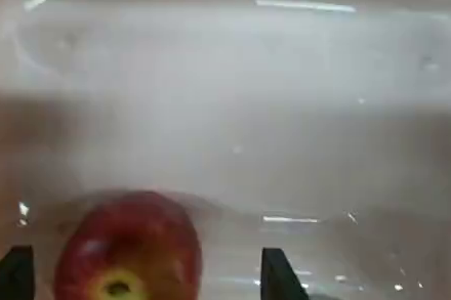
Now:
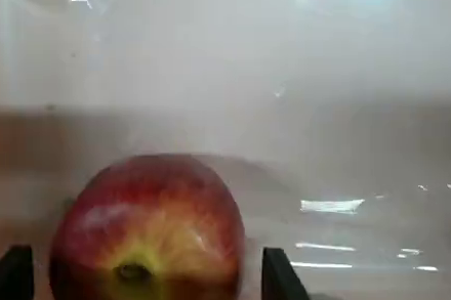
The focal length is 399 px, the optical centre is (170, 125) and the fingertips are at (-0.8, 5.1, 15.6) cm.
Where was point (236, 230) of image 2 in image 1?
[196, 259]
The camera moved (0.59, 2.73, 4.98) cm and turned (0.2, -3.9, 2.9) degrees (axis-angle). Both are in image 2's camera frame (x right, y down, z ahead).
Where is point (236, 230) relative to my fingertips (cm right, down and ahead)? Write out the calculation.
Same point in image 1: (196, 259)
Lens distortion: small
Corrected for the turn = (196, 259) rotated by (-0.2, 3.9, -2.9) degrees = (230, 259)
Disparity in y = 259 − 230 = 29 px
Pixels from centre = 259 − 125 = 134 px
Depth = (focal length × move down − pixels from centre × move ahead) ÷ disparity = (399 × 2.73 − 134 × 4.98) ÷ 29 = (1089.27 − 667.32) ÷ 29 = 421.95 ÷ 29 = 14.5 cm
Right of the camera = (x − centre x) × depth ÷ focal length = (236 − 170) × 14.5 ÷ 399 = 2.4 cm
Down from the camera = (y − centre y) × depth ÷ focal length = (230 − 125) × 14.5 ÷ 399 = 3.8 cm
Offset = (right, down, depth) − fingertips = (2.4, 3.8, 14.5) − (-0.8, 5.1, 15.6) = (3.2, -1.3, -1.1) cm
If I closed now, would that point be between the fingertips? maybe
